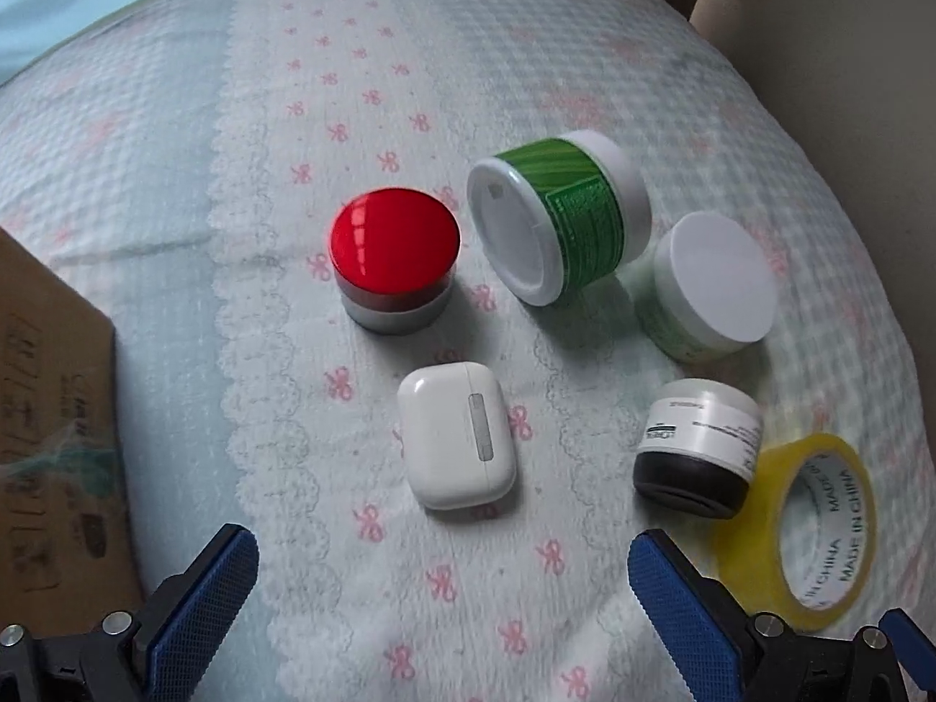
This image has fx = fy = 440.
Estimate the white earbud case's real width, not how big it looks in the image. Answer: 4.1 centimeters
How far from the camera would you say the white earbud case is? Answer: 16.7 centimeters
